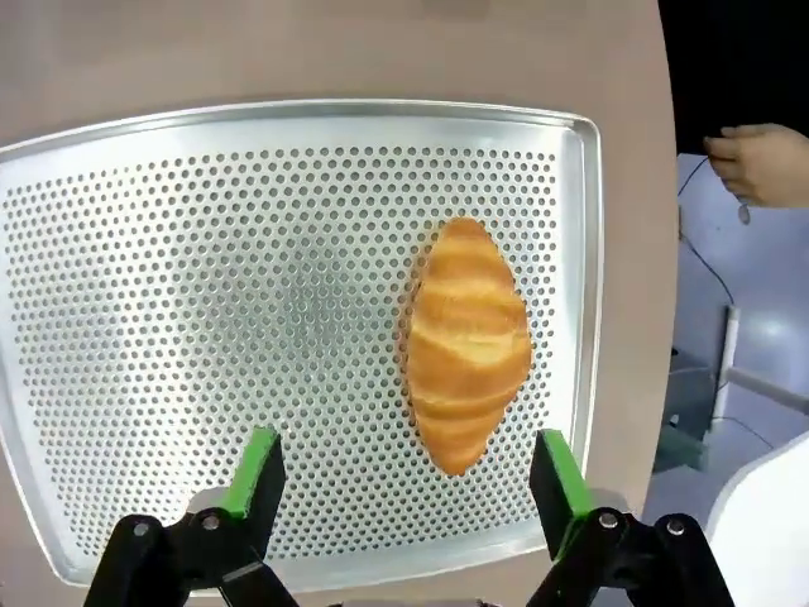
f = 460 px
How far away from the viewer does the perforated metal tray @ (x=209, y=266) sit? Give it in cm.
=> 23.4 centimetres.
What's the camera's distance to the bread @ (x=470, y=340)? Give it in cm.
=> 22.2 centimetres.
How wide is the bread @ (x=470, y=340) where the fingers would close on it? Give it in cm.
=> 6.6 centimetres.
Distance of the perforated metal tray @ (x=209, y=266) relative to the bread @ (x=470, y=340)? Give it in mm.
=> 145 millimetres.
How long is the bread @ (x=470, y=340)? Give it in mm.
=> 139 millimetres.
